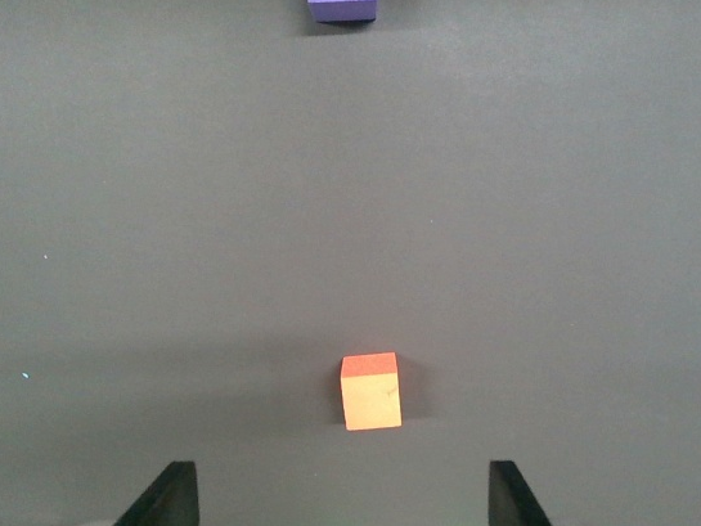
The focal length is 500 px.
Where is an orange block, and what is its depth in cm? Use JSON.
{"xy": [371, 392], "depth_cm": 52.7}
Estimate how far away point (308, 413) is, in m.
0.591
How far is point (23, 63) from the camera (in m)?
0.491
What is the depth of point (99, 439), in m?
0.602
